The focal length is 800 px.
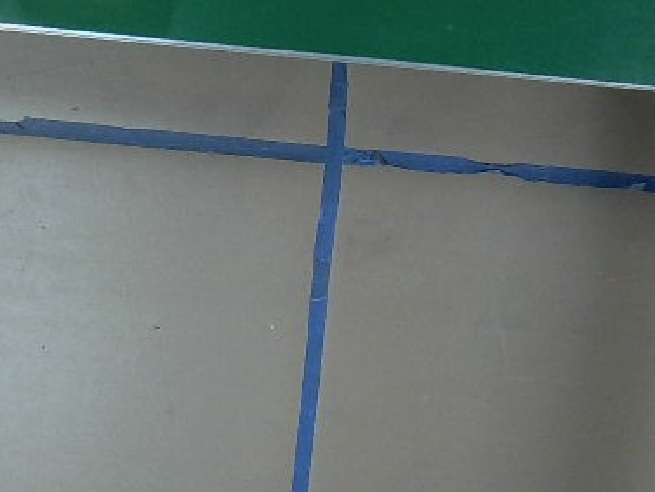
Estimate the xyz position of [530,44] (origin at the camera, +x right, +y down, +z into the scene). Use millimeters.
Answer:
(98, -97, 389)

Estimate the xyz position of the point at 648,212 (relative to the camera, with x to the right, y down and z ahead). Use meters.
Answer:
(0.190, -0.019, 0.478)

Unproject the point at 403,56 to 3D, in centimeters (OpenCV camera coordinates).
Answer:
(3.7, -9.1, 38.7)

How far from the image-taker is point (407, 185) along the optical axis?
468 mm

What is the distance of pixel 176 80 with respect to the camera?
0.453 metres

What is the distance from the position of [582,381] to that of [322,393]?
0.523 feet

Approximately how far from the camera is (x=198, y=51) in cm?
44.8

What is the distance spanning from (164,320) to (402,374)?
0.479 feet

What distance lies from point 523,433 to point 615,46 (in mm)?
237

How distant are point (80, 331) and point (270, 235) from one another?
125mm

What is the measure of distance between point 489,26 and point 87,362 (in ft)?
0.964

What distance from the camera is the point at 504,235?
47.5 cm

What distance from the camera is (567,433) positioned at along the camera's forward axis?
0.496m

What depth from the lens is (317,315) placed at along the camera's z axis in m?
0.477

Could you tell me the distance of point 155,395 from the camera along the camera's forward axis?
0.480 meters

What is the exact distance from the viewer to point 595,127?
46.8 centimetres

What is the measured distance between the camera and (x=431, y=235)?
1.553ft

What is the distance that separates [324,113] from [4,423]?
0.265 meters
